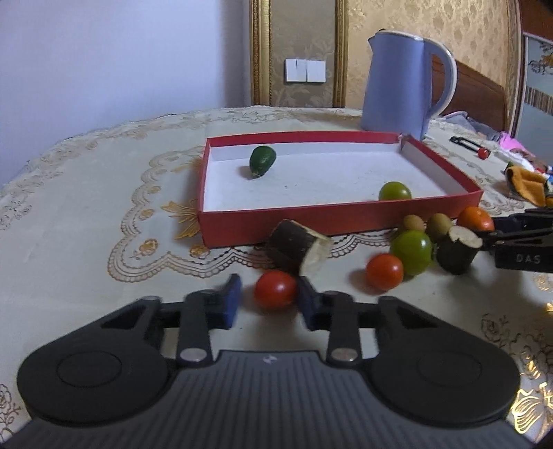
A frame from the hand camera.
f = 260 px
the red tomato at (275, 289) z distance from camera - 15 centimetres
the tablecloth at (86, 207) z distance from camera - 26 centimetres
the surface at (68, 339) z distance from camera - 5 centimetres
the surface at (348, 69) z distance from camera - 97 centimetres
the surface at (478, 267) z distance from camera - 18 centimetres
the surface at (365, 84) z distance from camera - 104 centimetres
